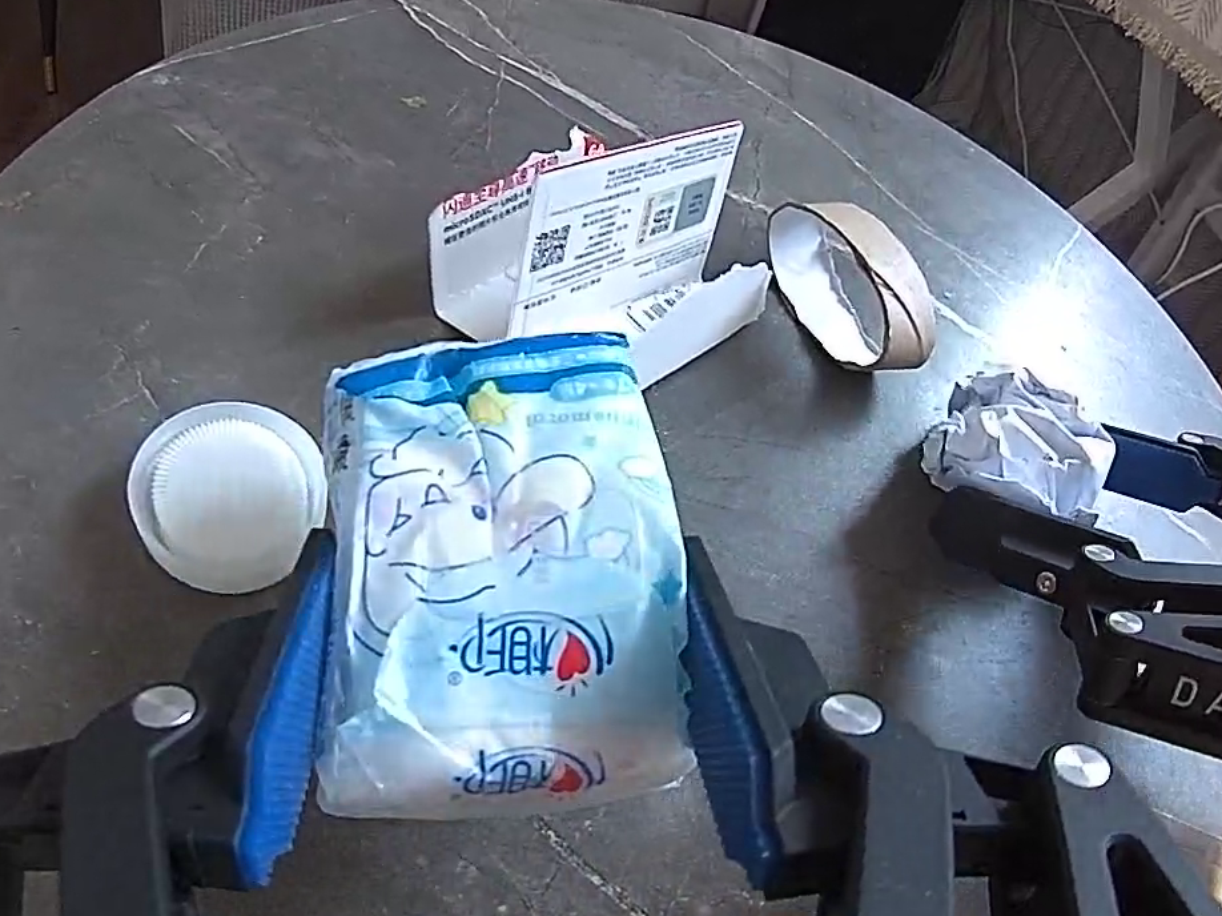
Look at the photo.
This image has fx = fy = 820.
Prompt: Across the image, toward the small white lid, which way does the soft tissue pack need to go? Left or right?
Response: Left

Prompt: i want the soft tissue pack at pixel 513,566 where the cardboard tape core at pixel 816,265 is. how far left/right, up/down and forward/back in camera terms? I need it in centimetres.
Response: 10 cm to the right / 6 cm up / 14 cm forward

Prompt: Depth from the camera, the small white lid as reference: is the cardboard tape core closer or farther?
Response: Farther

Prompt: Please say whether the soft tissue pack is narrow enough for gripper fingers that open to 2 cm.
Response: No

Prompt: Down or up: in the picture, where is the small white lid compared with the cardboard tape core?
Response: Down

